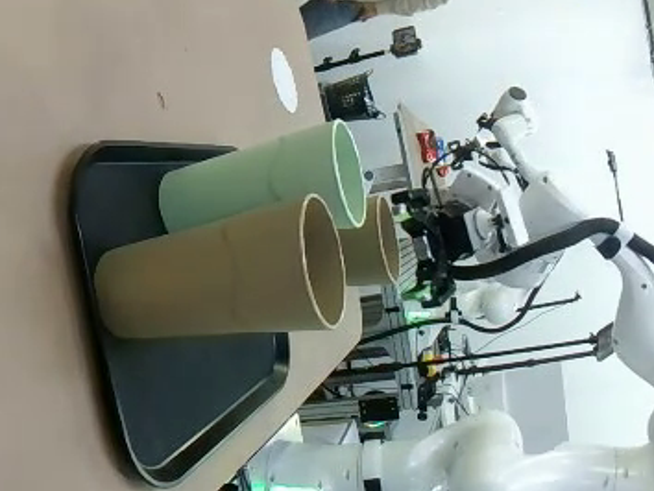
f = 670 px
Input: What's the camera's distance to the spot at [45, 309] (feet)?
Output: 1.3 feet
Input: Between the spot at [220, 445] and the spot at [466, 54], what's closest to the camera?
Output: The spot at [220, 445]
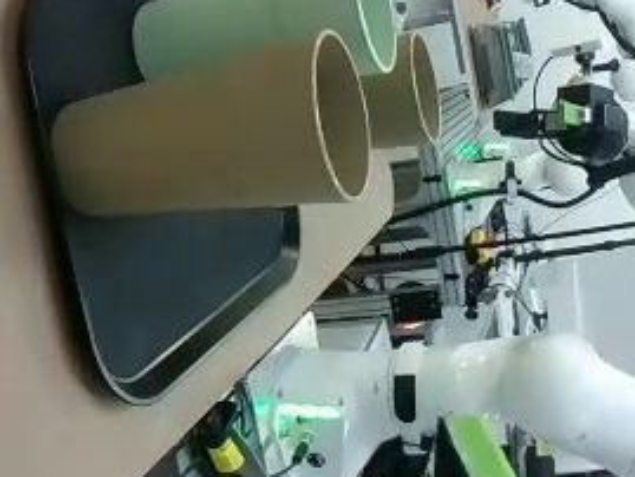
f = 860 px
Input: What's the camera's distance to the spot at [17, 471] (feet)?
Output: 1.3 feet
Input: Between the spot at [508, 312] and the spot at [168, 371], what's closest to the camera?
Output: The spot at [168, 371]
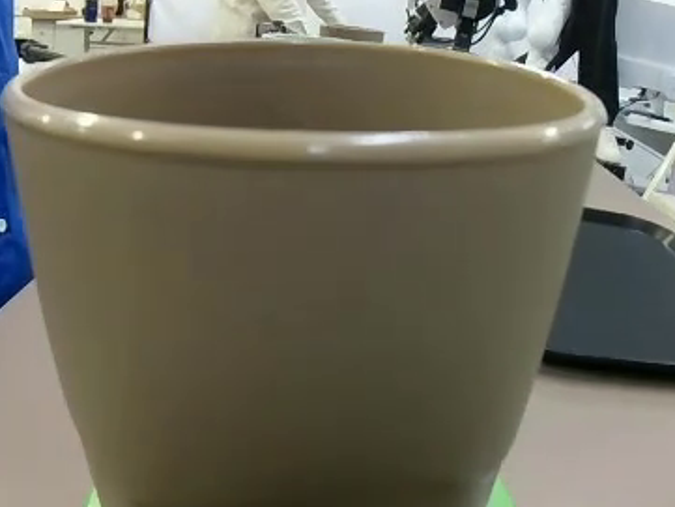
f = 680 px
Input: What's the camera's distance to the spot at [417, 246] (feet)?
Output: 0.2 feet
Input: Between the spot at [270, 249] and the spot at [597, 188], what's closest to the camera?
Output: The spot at [270, 249]
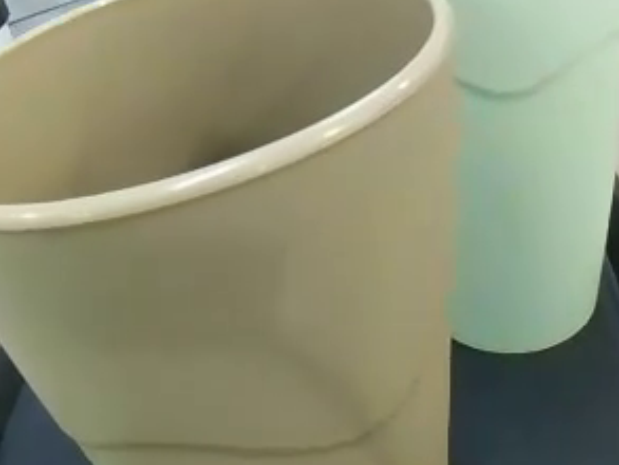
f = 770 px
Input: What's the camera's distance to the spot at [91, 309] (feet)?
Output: 0.3 feet
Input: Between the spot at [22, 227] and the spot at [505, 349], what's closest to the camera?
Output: The spot at [22, 227]
